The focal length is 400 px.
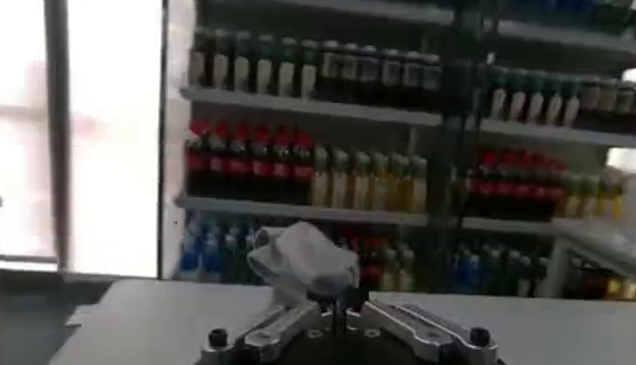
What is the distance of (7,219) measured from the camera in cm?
189.1

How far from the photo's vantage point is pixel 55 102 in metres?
1.78

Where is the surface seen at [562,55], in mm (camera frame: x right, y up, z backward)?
(980, 508, -1608)

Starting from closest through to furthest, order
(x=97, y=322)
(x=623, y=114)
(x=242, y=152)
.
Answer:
(x=97, y=322)
(x=242, y=152)
(x=623, y=114)

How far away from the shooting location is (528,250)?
5.278ft

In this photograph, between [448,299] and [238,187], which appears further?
[238,187]

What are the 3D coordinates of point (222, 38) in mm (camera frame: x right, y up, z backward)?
(-313, 467, -1299)

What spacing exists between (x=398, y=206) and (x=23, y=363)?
1.54m

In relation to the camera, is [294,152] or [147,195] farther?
[147,195]

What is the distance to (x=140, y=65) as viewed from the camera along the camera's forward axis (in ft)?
5.95

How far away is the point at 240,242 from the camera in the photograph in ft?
4.53

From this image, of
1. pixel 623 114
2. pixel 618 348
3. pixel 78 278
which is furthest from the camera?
pixel 78 278

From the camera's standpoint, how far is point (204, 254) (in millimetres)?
1357

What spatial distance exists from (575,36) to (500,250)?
818mm

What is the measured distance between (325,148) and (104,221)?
3.940 ft

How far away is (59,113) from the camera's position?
70.53 inches

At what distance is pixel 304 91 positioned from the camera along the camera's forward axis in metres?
1.35

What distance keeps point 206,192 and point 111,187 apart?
813 mm

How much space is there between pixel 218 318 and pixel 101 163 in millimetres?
1638

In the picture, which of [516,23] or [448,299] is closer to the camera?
[448,299]

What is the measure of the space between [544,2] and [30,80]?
2.16 m

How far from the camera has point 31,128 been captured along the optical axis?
1827 mm

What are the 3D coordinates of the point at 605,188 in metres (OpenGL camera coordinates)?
(1.124, -0.024, -1.548)
